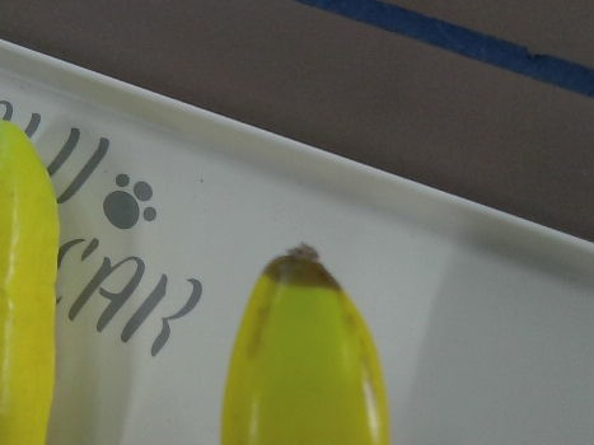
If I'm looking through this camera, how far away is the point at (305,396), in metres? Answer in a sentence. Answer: I'd estimate 0.118 meters.
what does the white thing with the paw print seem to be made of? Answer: it looks like smooth, hard plastic, though it could be a coated material.
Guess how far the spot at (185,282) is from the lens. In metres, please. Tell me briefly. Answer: Depth: 0.203 meters.
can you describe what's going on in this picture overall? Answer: a white tray with grey lettering and a paw print sits on a brownish surface. two yellow, banana-like things are in view, one at the left edge and one with a brown tip near the middle. there's also a strip of blue tape or something like it running across the top right.
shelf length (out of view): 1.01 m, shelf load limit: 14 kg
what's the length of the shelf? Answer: the shelf is 1.01 m long.
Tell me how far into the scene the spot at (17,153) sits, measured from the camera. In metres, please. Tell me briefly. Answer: Maybe 0.187 meters.
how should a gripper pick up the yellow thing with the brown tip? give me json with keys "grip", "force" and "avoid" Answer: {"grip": "close on both sides of the body", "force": "gentle", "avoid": "pinching the brown tip"}
